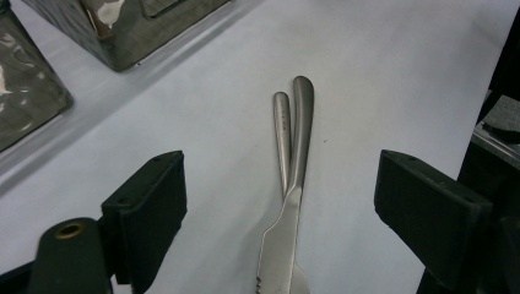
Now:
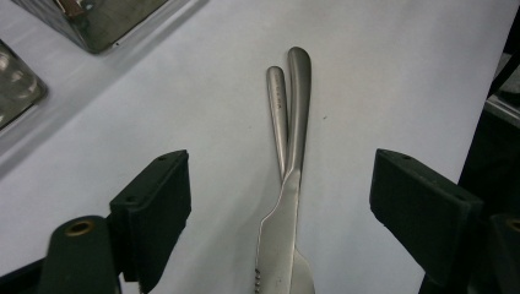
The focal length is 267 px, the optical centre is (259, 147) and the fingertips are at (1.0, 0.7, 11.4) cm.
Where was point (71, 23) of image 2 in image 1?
[102, 44]
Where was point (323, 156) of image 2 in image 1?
[322, 176]
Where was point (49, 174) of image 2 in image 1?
[68, 178]
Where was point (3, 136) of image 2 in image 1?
[28, 141]
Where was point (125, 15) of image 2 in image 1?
[149, 39]
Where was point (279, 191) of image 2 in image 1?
[282, 205]
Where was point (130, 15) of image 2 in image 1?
[153, 39]
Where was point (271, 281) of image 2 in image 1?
[271, 289]
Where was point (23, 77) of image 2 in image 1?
[54, 89]
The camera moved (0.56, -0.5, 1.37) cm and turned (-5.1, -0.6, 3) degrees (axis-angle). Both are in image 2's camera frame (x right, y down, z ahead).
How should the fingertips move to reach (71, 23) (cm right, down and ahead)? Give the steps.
Match in image 1: (102, 44)
Lens distortion: small
Corrected for the turn = (102, 44) rotated by (5.1, 0.6, -3) degrees = (94, 25)
Parallax in x = 94 - 71 = 23 px
Pixels from centre = 94 - 259 = -165 px
Depth = (focal length × move right - pixels from centre × move ahead) / parallax = (267 × 0.56 - (-165) × 1.37) / 23 = (149.52 - (-226.05)) / 23 = 375.57 / 23 = 16.3 cm
Right of the camera ≈ -11.6 cm
Down from the camera ≈ -7.7 cm
From the fingertips = (right, down, depth) - fingertips = (-11.6, -7.7, 16.3) - (1.0, 0.7, 11.4) = (-12.6, -8.4, 4.9) cm
If I closed now, would that point be between the fingertips? no
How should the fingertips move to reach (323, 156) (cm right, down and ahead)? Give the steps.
Match in image 1: (322, 176)
Lens distortion: small
Corrected for the turn = (322, 176) rotated by (5.1, 0.6, -3) degrees = (325, 149)
Parallax in y = 149 - 156 = -7 px, too small to triangulate
Depth ≈ 18.4 cm
Right of the camera = (x - centre x) × depth / focal length = (323 - 259) × 18.4 / 267 = 4.4 cm
Down from the camera = (y - centre y) × depth / focal length = (156 - 147) × 18.4 / 267 = 0.6 cm
From the fingertips = (right, down, depth) - fingertips = (4.4, 0.6, 18.4) - (1.0, 0.7, 11.4) = (3.4, -0.1, 7.0) cm
If I closed now, would that point be between the fingertips? no
